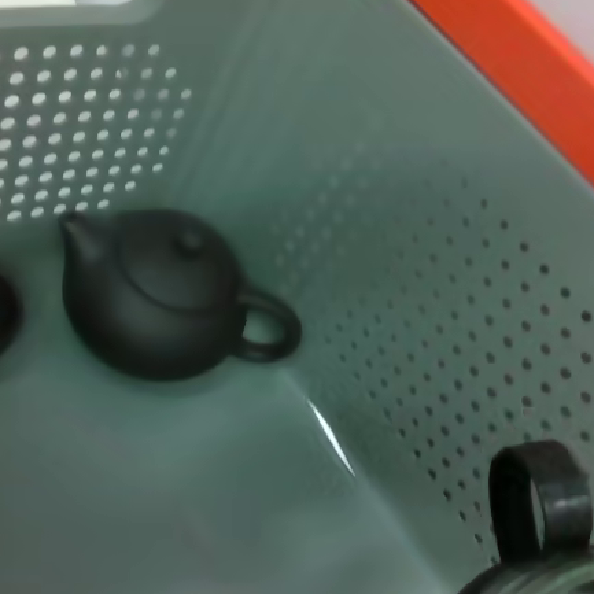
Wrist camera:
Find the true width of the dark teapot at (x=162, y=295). Approximately 84mm.
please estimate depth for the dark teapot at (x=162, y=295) Approximately 328mm.
